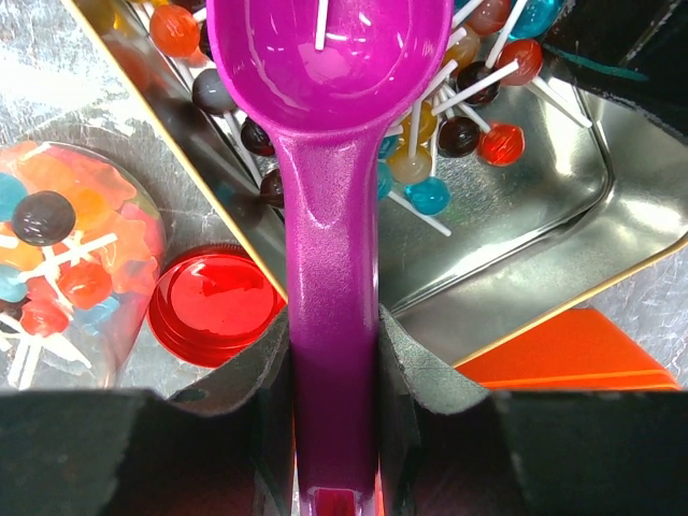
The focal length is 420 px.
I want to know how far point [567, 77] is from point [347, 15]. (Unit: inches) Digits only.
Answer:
2.9
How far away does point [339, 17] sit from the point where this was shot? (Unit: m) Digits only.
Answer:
0.101
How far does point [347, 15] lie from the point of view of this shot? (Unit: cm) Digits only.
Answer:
10.1
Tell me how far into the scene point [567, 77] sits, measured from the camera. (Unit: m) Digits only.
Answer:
0.127
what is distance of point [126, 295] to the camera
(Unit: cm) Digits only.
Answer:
15.1
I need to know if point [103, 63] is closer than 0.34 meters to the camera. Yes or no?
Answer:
yes
